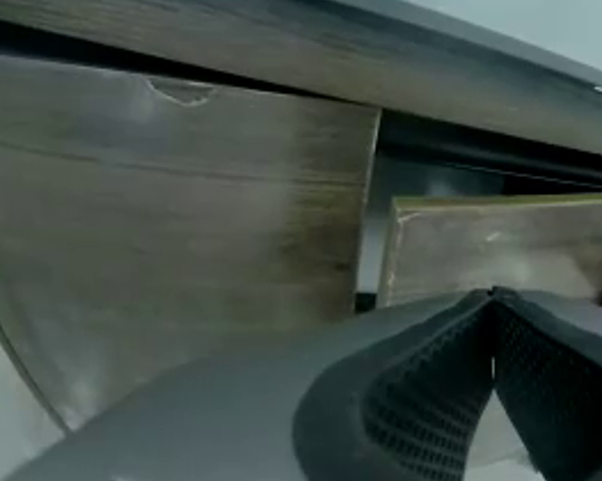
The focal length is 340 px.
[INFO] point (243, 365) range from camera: 9.3cm
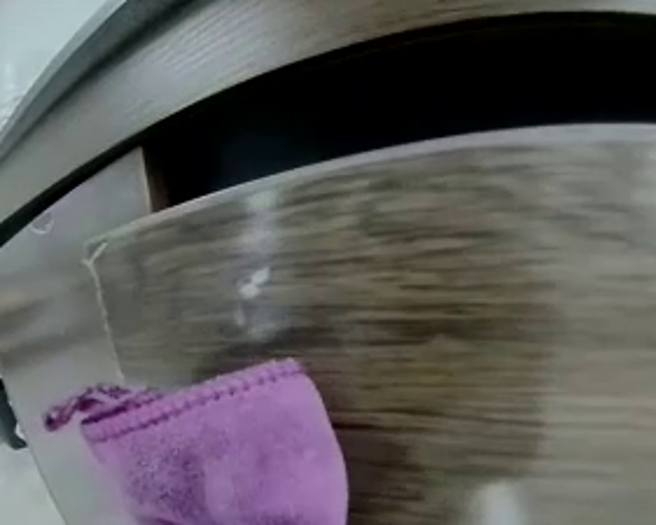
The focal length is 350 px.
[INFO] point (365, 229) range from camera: 8.2cm
